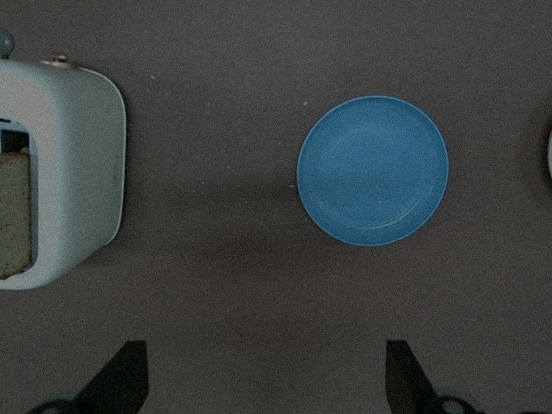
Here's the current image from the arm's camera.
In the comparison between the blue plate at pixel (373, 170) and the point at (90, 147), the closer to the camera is the point at (90, 147).
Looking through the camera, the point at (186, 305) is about 0.596 m away.
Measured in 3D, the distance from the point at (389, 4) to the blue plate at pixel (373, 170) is 0.210 m.
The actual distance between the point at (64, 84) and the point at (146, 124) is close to 0.140 m.
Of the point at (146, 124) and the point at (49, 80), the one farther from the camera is the point at (146, 124).
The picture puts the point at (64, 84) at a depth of 0.395 m.
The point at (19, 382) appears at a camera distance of 0.631 m.
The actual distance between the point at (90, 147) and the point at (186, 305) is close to 0.274 m.
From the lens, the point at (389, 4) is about 0.490 m away.
